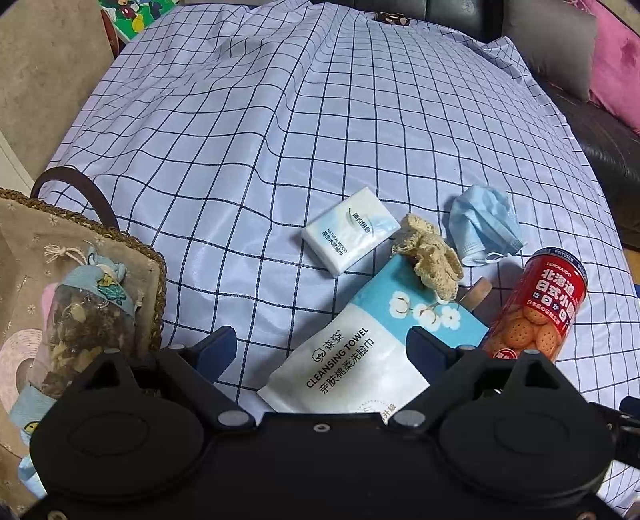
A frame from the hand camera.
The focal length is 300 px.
Between the blue face mask and the dried-flower sachet, which is at greater depth? Answer: the blue face mask
Which one is closer up, the checked cloth or the woven basket? Answer: the woven basket
What width must the gripper clear to close on the white tissue pack? Roughly is fine. Say it as you would aloud. Answer: five centimetres
How far do you reckon the red biscuit can @ (540,304) is from the checked cloth @ (280,120)? Roughly is fine. Say it as you would aloud. Answer: thirty-two centimetres
how far away is the white tissue pack @ (350,230) from the dried-flower sachet @ (88,304)
Roughly is fine. Say it as you would aloud. Answer: twenty centimetres
Next: overall length of the white tissue pack. Roughly is fine. Say it as you would aloud. Answer: eight centimetres
